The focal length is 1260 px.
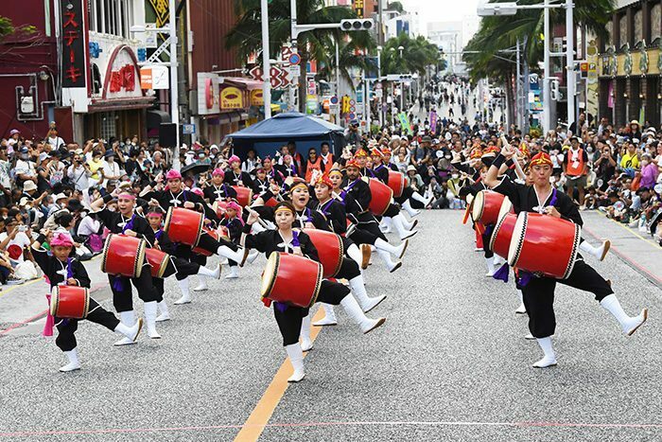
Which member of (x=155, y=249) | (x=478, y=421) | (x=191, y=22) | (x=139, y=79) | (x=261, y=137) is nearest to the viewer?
(x=478, y=421)

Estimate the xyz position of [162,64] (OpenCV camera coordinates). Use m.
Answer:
(-5.15, -4.76, 38.34)

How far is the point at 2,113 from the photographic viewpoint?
34.2 meters

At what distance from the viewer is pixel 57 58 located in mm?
34719

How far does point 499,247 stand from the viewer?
11492 millimetres

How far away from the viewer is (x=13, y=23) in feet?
113

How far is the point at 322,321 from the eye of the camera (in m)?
13.8

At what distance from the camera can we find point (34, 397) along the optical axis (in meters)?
10.6

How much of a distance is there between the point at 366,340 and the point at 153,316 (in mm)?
2419

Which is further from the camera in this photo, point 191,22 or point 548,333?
point 191,22

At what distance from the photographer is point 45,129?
3478cm

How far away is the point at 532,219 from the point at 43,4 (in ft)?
86.4

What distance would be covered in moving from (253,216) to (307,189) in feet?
2.06

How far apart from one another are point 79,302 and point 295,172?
14027 mm

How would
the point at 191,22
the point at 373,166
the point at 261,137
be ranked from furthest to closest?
the point at 191,22 > the point at 261,137 > the point at 373,166

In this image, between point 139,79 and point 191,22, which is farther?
point 191,22

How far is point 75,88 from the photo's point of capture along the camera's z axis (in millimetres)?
35250

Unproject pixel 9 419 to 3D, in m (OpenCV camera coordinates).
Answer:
(-2.49, 1.54, 9.75)

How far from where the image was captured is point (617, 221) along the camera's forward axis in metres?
27.3

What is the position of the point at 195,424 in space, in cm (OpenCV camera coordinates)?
(-101, 151, 932)

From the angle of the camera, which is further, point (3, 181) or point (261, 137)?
point (261, 137)

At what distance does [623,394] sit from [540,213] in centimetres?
193

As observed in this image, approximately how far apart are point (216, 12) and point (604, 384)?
54.2m
